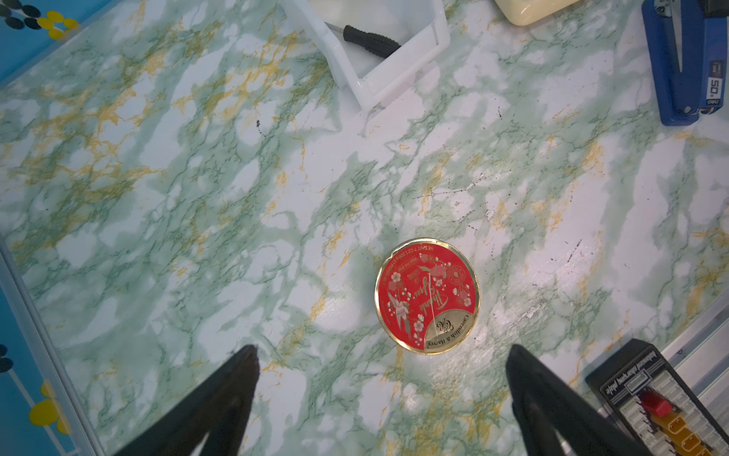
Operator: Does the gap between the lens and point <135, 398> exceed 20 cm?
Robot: Yes
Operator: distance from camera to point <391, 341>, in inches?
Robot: Approximately 10.7 in
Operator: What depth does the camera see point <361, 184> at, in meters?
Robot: Approximately 0.294 m
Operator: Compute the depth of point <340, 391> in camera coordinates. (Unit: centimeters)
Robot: Approximately 26.7 cm
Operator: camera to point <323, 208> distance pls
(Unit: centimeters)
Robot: Approximately 29.2 cm
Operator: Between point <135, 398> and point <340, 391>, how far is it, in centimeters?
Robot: Approximately 22.3 cm
